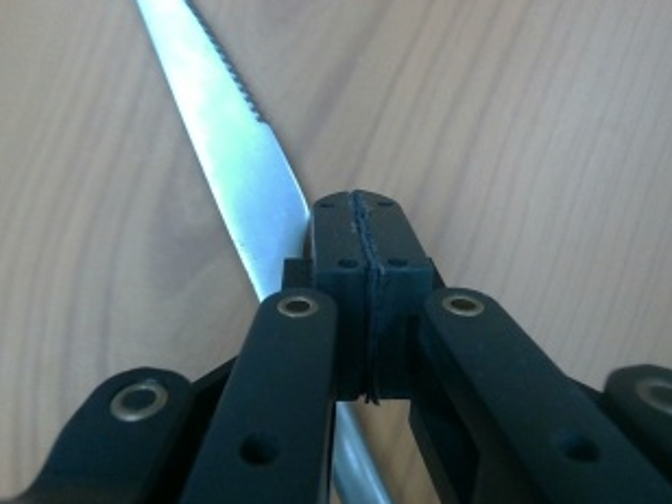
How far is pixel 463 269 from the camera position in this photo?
122 millimetres

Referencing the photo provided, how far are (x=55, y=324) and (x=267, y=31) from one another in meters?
0.098

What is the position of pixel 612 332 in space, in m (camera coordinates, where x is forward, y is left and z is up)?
(0.120, -0.069, -0.020)

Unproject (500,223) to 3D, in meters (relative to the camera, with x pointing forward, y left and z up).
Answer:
(0.122, -0.042, 0.007)

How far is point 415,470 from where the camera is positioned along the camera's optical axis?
0.395ft

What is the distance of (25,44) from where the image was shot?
0.424 ft

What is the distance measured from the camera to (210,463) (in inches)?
1.90

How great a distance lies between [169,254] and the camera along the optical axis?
0.413 ft

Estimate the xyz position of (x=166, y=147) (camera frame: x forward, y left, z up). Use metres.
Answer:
(0.127, 0.046, 0.028)

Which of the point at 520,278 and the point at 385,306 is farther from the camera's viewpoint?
the point at 520,278

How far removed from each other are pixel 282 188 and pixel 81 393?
0.078 metres

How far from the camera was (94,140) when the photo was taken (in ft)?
0.419

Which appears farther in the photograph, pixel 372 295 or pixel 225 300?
pixel 225 300

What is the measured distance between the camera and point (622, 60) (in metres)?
0.122

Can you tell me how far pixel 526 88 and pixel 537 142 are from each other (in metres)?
0.014

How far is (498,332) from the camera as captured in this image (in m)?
0.070

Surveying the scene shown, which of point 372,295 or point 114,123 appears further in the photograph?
point 114,123

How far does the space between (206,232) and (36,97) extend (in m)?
0.063

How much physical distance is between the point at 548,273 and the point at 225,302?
0.274 feet

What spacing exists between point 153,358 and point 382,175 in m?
0.078

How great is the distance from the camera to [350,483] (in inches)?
4.08
